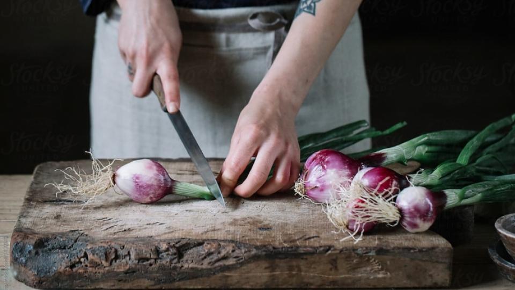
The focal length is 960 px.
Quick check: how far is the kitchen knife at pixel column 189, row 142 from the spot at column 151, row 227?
0.16 m

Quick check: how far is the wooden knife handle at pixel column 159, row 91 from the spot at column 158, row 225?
0.25 m

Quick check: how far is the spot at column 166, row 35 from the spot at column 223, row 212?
0.33 m

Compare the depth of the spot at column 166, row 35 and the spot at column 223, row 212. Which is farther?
the spot at column 166, row 35

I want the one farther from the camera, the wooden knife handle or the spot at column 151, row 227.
the wooden knife handle

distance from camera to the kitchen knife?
1.29 m

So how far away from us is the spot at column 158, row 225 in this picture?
1.19 m

